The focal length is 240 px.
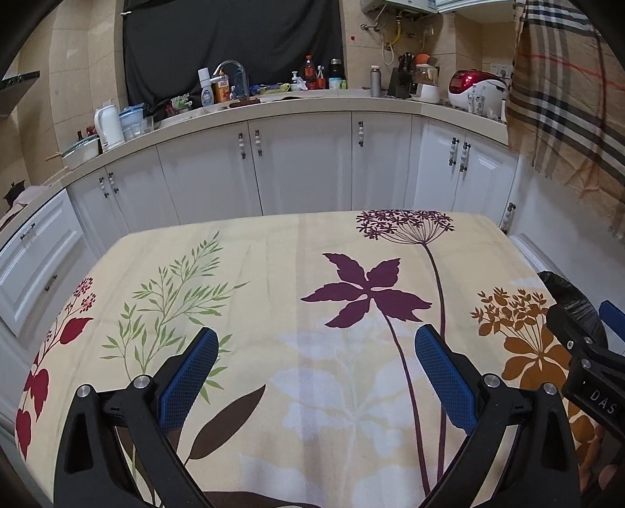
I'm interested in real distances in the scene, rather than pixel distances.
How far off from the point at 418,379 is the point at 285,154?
3.239ft

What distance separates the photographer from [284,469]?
0.400 feet

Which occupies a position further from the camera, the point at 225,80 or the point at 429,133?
the point at 225,80

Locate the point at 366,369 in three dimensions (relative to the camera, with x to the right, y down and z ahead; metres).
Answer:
(0.046, 0.098, 0.187)

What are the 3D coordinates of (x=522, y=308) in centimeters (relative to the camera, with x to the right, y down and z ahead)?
(25.2, 6.3, 20.5)

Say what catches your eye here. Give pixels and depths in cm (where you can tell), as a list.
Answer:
- floral tablecloth (273, 274): 29.0 cm
- cluttered counter (273, 99)

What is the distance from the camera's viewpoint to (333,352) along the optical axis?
0.666 feet

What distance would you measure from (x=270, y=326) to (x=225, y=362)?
5.8 cm

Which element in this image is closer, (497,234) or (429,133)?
(497,234)

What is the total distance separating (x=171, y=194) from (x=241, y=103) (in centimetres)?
52.5

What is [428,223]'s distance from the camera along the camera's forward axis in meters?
0.358

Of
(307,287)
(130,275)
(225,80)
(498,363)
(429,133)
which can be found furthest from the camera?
(225,80)

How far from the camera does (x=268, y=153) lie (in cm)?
96.3

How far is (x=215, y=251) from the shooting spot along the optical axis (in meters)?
0.336

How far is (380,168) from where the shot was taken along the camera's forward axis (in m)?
1.071

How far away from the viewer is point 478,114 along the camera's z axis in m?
0.694

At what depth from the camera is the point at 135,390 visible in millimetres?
57

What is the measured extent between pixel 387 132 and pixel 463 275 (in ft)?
3.009
